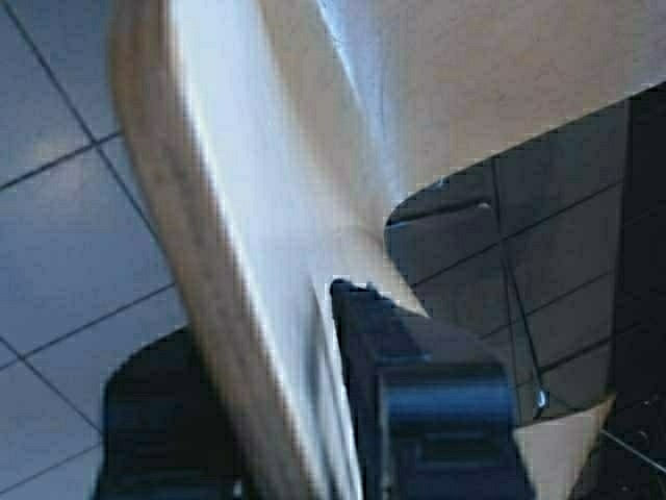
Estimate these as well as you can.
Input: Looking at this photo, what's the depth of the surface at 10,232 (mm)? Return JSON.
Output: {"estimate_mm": 930}
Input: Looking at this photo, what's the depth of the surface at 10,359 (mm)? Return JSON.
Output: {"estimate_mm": 1067}
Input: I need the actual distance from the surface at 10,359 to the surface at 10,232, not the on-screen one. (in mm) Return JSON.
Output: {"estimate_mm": 243}
